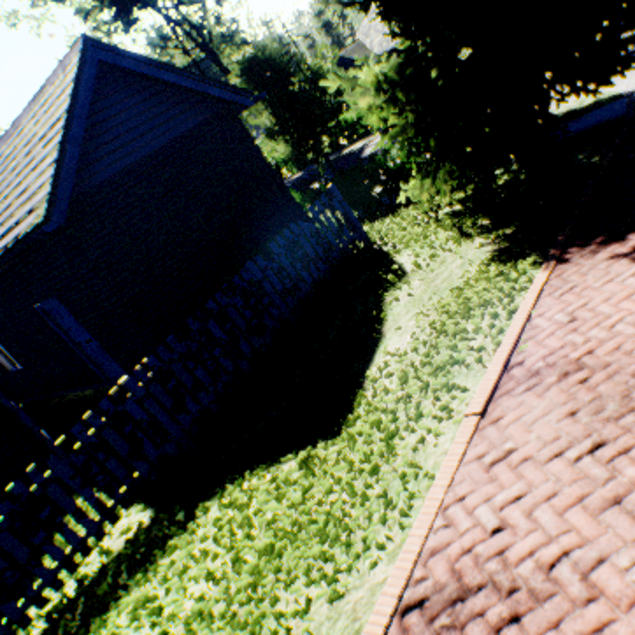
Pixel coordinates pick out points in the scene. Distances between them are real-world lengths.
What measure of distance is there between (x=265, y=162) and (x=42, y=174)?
498cm

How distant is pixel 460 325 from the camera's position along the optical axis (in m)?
7.23

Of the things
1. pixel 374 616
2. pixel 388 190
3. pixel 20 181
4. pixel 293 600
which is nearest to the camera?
pixel 374 616

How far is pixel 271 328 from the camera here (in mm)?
9276

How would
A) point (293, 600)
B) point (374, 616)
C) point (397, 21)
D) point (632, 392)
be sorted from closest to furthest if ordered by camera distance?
point (374, 616) < point (632, 392) < point (293, 600) < point (397, 21)

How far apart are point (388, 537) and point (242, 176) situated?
10.2 m

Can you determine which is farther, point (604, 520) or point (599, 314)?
point (599, 314)

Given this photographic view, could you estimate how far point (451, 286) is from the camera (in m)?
8.69

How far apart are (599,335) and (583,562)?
2.55 m

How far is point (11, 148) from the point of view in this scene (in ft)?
43.8

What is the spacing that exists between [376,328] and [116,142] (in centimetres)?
655

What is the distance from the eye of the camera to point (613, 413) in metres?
4.32

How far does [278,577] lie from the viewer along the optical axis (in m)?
5.04

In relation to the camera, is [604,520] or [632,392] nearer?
[604,520]

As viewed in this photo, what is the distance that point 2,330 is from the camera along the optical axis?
15223mm

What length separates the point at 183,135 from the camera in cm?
1231

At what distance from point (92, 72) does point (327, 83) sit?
4310 mm

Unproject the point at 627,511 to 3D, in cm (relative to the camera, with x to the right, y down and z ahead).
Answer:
(204, 126, 353)

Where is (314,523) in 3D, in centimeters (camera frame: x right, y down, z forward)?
(2, 192, 547)

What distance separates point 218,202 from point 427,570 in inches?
393

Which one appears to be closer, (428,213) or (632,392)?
(632,392)

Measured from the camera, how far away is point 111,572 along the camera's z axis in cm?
683

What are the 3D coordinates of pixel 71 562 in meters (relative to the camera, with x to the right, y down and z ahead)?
(-2.73, 2.74, 6.96)
